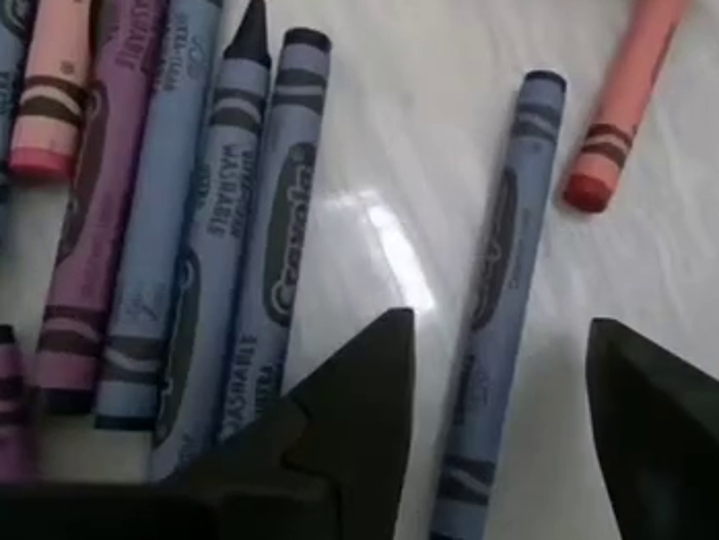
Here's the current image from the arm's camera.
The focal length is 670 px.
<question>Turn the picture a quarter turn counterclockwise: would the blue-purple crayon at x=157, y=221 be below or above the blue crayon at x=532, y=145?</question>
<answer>Below</answer>
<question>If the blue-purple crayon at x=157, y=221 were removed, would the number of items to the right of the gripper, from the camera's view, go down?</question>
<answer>No</answer>
